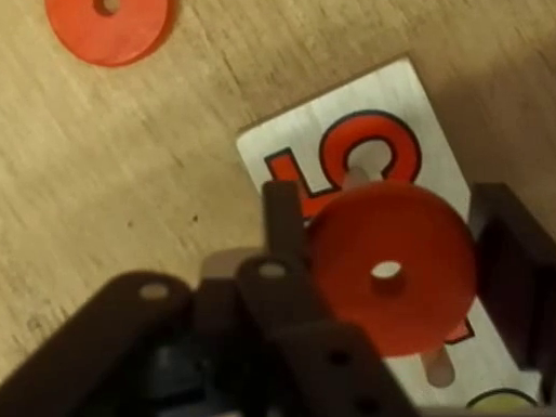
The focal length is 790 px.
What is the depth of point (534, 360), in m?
0.136
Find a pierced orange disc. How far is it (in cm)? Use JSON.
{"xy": [108, 4], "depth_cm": 22.8}
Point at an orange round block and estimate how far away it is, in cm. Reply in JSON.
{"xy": [387, 232], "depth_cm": 15.8}
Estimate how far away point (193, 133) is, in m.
0.235
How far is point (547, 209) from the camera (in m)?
0.229
